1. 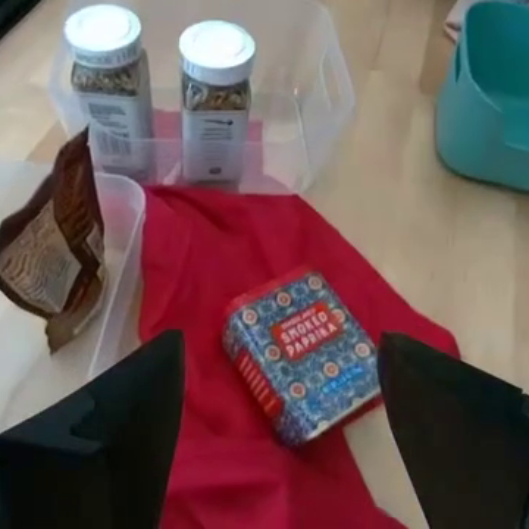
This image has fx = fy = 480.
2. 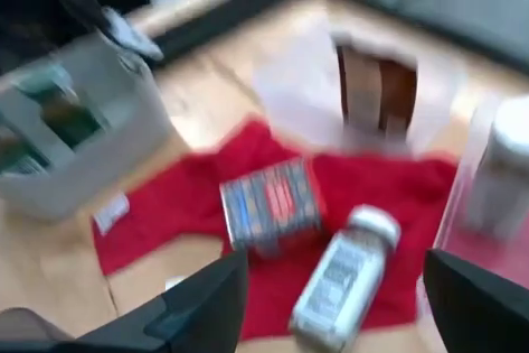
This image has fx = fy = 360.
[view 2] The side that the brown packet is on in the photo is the right.
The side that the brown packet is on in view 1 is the left.
